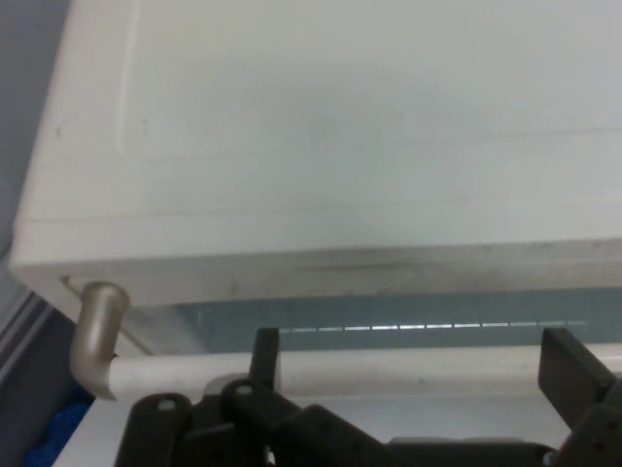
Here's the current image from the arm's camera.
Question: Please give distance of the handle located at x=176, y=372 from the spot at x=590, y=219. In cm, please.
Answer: 18.3 cm

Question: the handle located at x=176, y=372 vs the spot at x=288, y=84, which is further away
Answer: The spot at x=288, y=84

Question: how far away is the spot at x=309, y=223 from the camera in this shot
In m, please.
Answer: 0.254 m

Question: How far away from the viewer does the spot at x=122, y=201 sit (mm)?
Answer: 266 mm

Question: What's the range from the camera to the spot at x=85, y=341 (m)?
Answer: 0.256 m

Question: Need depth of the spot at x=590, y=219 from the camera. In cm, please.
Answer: 24.5 cm

